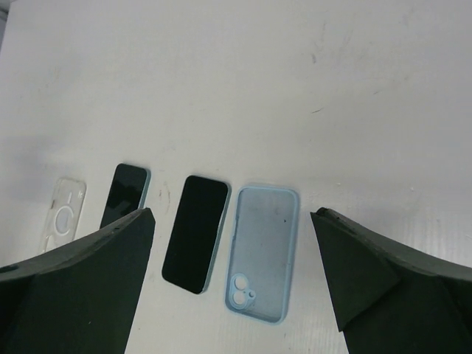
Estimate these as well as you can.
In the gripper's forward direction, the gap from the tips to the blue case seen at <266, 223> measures nine centimetres.
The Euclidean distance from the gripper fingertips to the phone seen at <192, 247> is twenty-four centimetres.
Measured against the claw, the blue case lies right.
